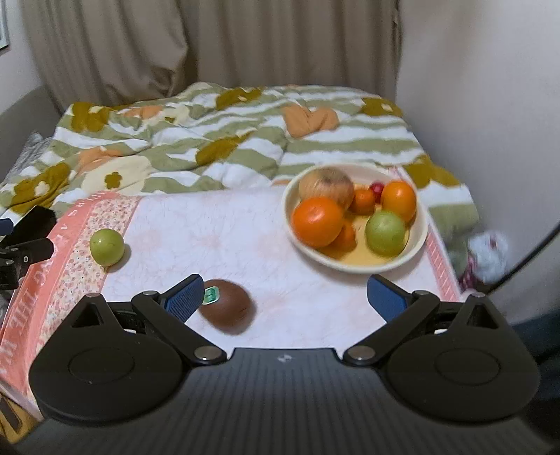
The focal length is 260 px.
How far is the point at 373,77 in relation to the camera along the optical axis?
1269 mm

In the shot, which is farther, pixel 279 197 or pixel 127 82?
pixel 127 82

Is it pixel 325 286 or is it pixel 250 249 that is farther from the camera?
pixel 250 249

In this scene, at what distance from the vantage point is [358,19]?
3.356ft

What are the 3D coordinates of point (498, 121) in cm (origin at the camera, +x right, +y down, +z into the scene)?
(63.5, -28.6, 53.8)

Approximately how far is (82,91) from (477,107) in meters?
1.977

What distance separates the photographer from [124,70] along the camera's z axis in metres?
1.061

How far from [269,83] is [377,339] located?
149.5cm

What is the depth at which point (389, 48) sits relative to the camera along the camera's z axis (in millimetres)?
1038

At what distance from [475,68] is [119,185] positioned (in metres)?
1.223

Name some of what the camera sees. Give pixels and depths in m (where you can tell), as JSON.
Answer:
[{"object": "green sticker", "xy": [211, 295], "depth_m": 0.249}, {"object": "cream bowl", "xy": [353, 264]}, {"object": "white wall", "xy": [490, 104], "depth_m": 0.552}]

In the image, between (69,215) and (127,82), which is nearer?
(69,215)

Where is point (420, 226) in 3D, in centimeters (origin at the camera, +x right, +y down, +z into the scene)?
(18.2, 1.2, 31.6)

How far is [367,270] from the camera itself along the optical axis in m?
0.268

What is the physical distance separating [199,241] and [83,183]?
27.58 inches

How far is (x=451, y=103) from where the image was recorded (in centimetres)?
75.7

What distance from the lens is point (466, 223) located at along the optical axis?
0.494 m

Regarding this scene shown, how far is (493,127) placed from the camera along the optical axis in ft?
1.862
